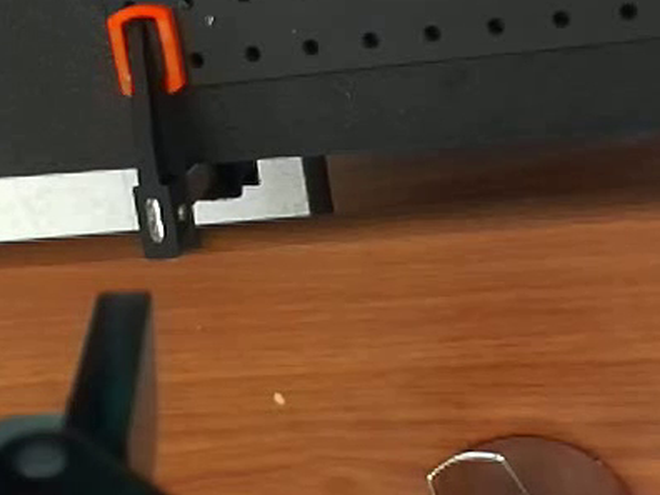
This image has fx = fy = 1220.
The real-world distance between the spot at (517, 437) and the spot at (569, 355) is approximately two inches.
Of the spot at (620, 155) and the spot at (117, 382), the one in front from the camera's view is the spot at (117, 382).
The depth of the spot at (517, 437) is twenty-one inches.
